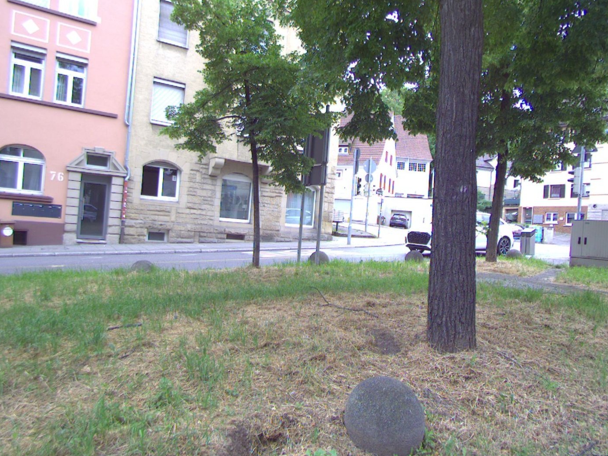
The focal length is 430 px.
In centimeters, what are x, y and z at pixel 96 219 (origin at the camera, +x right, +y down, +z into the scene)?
(-808, -33, 1629)

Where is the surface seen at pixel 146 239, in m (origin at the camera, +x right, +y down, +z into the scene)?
(-6.32, 0.44, 16.99)

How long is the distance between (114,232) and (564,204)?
49.3m

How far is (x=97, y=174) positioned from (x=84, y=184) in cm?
60

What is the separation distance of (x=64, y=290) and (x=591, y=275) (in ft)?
34.4

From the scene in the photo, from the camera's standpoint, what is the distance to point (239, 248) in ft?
54.0

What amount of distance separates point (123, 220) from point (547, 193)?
49.8 meters

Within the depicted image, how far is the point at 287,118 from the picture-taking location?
7.26 metres

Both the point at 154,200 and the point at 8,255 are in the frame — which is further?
the point at 154,200

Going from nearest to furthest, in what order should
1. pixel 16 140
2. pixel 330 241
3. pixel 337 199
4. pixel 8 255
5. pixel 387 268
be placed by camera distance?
pixel 387 268
pixel 8 255
pixel 16 140
pixel 330 241
pixel 337 199

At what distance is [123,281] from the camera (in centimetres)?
625

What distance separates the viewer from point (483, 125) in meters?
11.3

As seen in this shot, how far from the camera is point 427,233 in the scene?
412cm

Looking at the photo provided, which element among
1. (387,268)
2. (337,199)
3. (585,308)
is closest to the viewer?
(585,308)

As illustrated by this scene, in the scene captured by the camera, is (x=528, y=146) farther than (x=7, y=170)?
No

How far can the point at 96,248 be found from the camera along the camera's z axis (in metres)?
14.0

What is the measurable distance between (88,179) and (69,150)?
4.03 ft

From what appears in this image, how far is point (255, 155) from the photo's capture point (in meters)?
9.11

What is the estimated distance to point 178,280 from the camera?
6543 mm

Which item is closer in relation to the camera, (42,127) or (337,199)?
(42,127)

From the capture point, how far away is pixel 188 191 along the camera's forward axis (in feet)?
58.6

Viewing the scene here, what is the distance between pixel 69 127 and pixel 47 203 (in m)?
2.81

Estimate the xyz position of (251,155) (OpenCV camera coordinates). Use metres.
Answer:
(-1.08, -1.42, 8.69)
